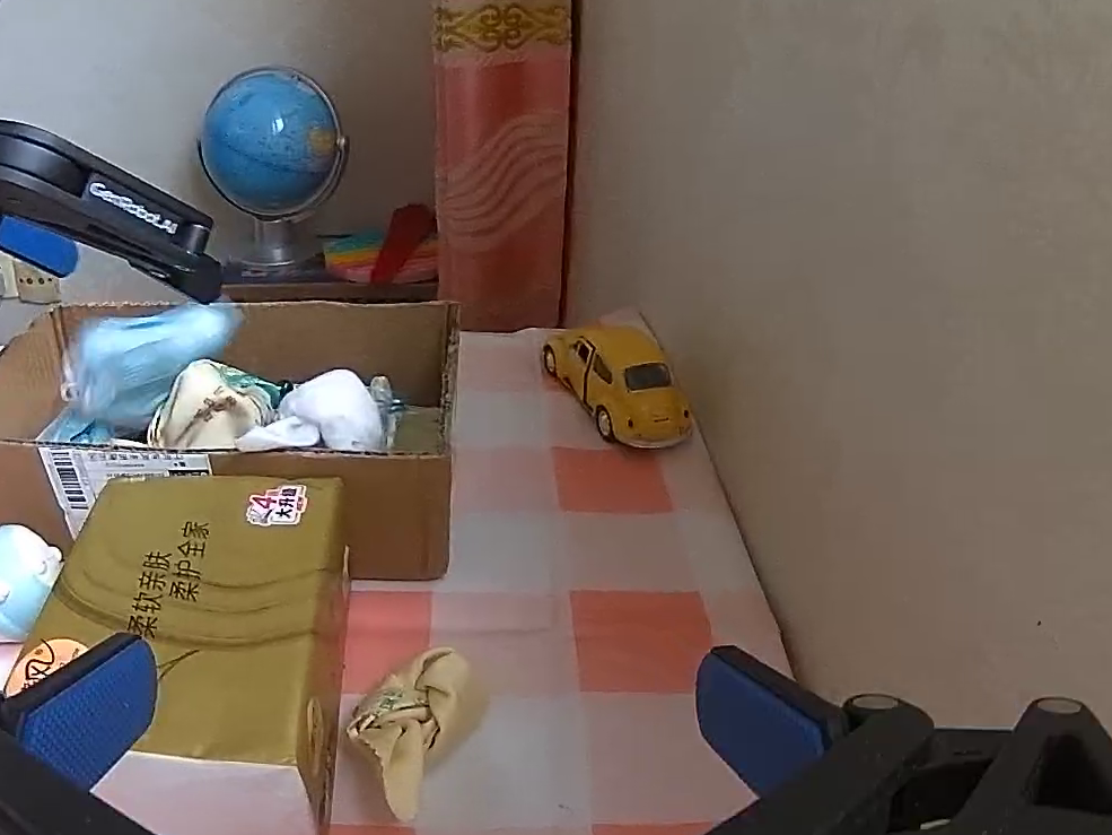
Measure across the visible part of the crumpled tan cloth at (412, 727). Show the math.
Physical size ≈ 3.0 cm
Edges: (362, 699), (442, 744)
Size in the image = √((442 − 362)² + (744 − 699)²) = 92 px
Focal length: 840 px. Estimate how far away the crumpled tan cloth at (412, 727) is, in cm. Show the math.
Depth = focal length × physical size ÷ size in the image = 840 × 3.0 ÷ 92 = 27.4 cm
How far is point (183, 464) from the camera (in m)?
0.32
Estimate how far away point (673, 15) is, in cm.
46.7
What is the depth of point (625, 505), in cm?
39.1
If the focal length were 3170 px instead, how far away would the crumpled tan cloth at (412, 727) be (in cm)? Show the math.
Depth = focal length × physical size ÷ size in the image = 3170 × 3.0 ÷ 92 = 103.4 cm
